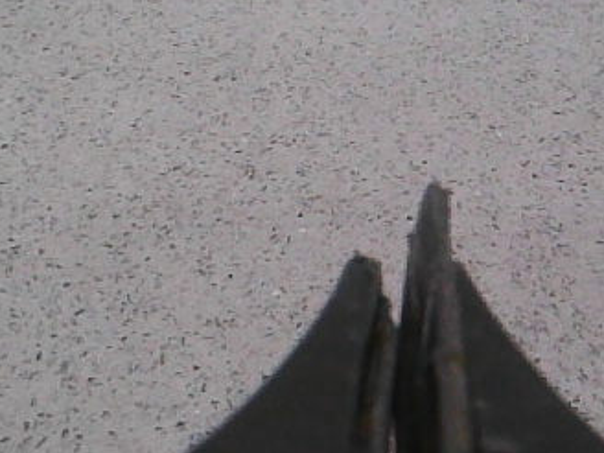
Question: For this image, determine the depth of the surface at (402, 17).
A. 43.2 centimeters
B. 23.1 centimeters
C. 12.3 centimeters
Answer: A

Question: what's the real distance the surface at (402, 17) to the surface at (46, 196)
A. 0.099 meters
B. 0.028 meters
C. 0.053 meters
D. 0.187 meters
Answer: D

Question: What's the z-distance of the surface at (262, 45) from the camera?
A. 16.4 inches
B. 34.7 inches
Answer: A

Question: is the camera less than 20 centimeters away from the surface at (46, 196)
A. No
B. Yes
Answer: A

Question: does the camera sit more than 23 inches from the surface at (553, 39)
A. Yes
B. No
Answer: B

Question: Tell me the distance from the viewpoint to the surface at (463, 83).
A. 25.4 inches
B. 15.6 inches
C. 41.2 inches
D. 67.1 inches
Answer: B

